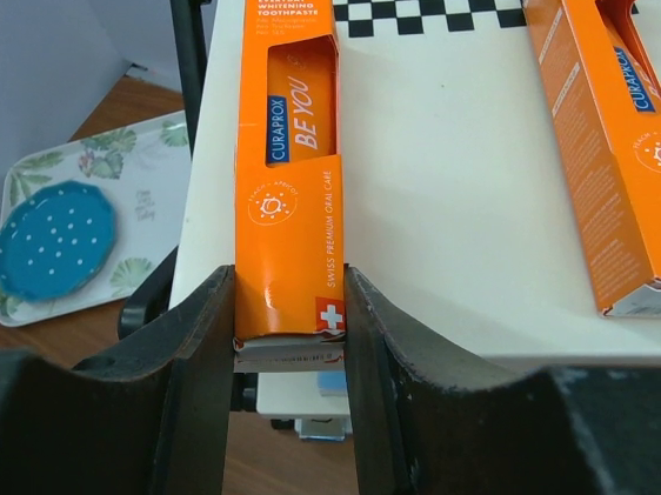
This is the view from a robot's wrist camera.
The orange toothpaste carton at [288, 166] within 1.8 cm of the fingers' ends? Answer in JSON. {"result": false}
